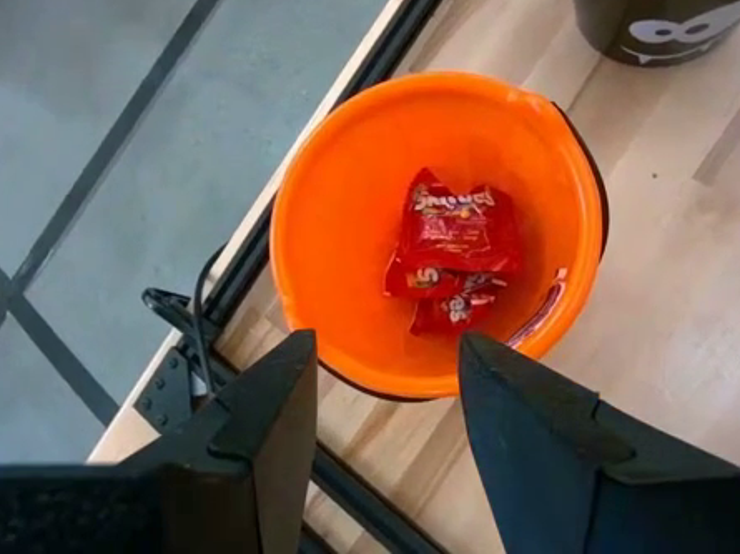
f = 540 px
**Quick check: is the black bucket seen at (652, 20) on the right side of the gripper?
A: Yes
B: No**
A

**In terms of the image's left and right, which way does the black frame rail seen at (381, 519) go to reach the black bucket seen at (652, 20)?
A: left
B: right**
B

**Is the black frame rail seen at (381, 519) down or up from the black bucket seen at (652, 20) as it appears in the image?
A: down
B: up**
A

